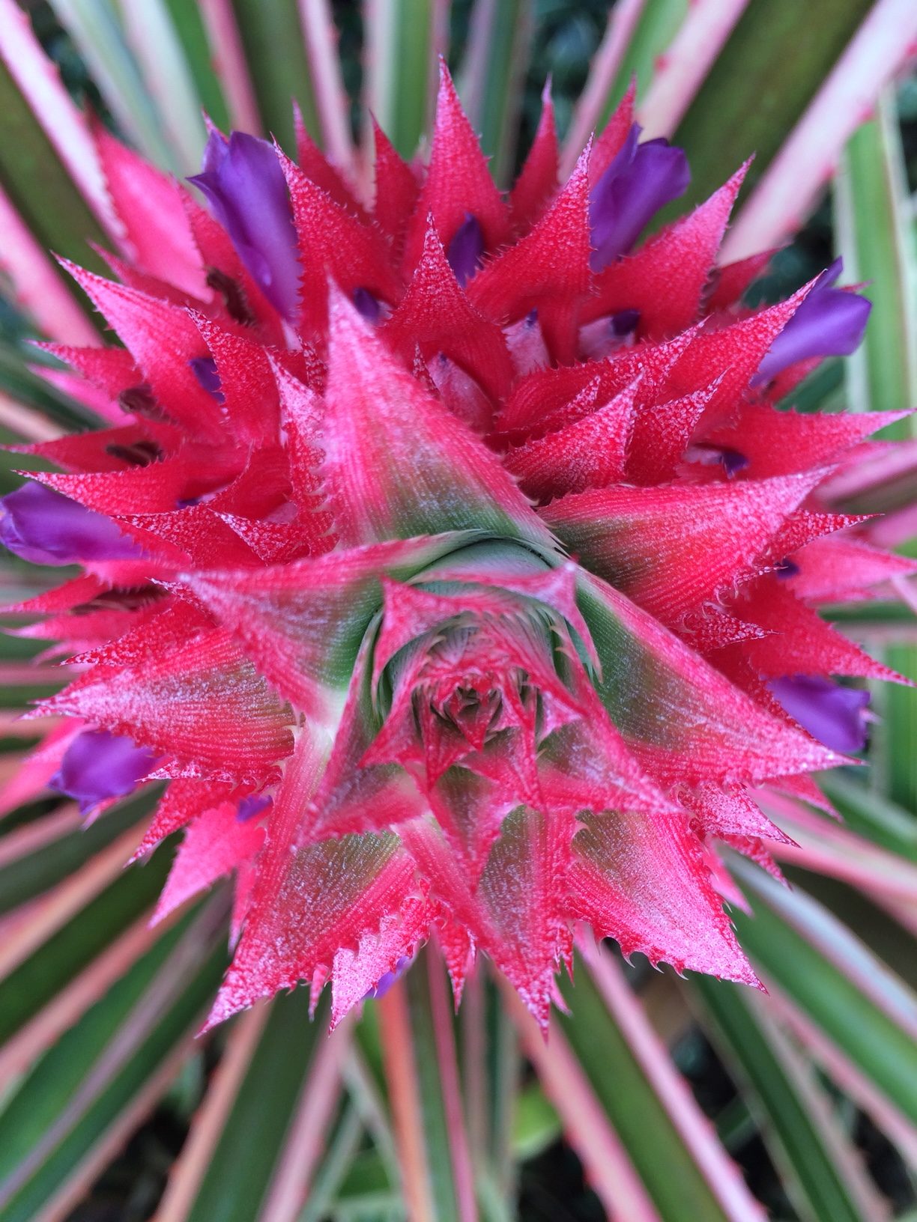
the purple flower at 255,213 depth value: 5.2 inches.
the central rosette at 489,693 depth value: 4.2 inches.
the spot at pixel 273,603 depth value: 3.7 inches.
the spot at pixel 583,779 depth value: 4.0 inches.
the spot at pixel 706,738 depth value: 3.9 inches.
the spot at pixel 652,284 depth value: 5.2 inches.
